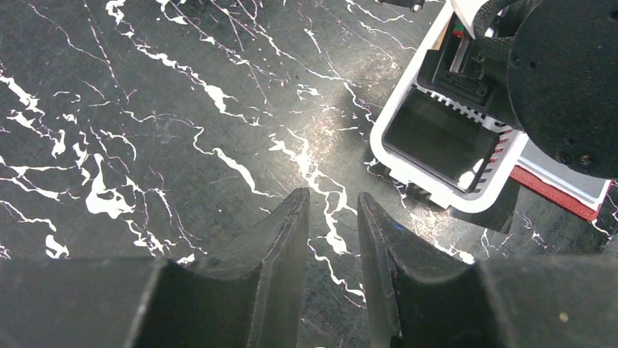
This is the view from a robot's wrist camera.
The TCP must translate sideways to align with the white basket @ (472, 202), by 0.10 meters to the right.
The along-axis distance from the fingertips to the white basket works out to 0.06 meters.
